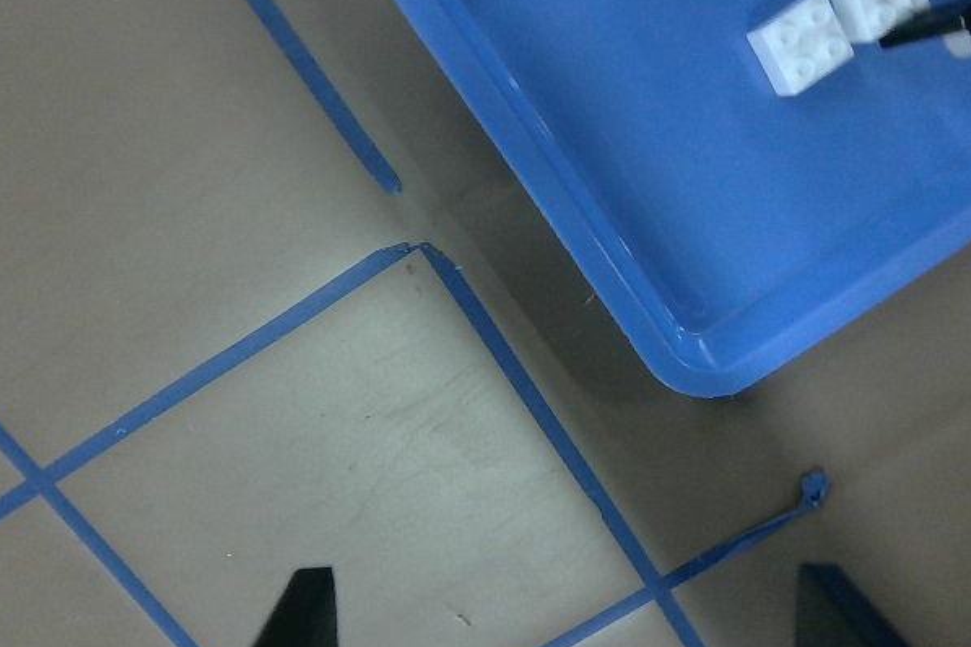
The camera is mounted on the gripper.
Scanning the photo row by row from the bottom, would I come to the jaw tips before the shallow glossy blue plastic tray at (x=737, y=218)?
yes
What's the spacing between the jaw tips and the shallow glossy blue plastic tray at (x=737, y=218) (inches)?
10.3 inches
